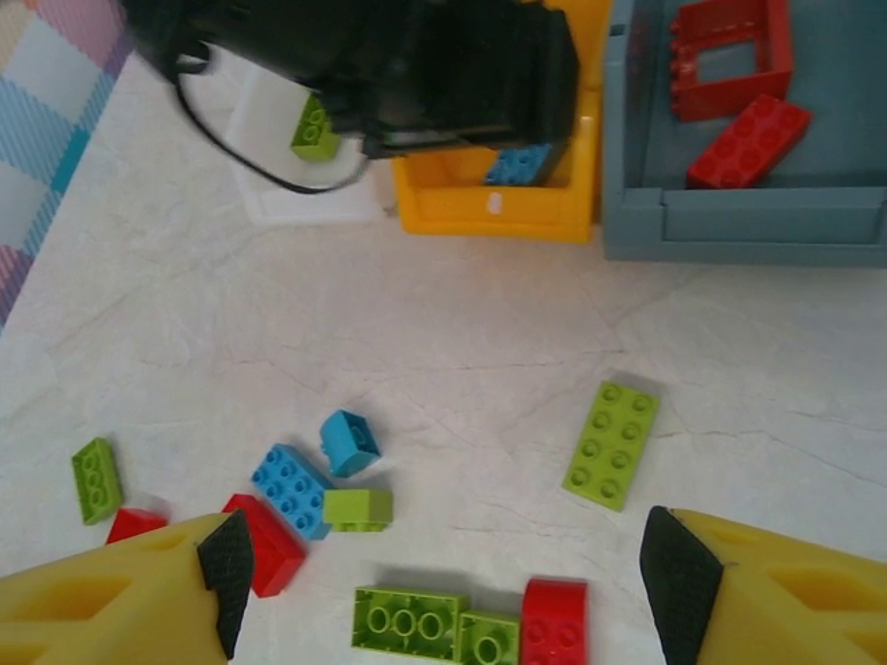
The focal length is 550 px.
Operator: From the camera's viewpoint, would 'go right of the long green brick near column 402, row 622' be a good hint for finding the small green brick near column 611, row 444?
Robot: yes
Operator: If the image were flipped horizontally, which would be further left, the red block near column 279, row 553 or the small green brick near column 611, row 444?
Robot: the small green brick
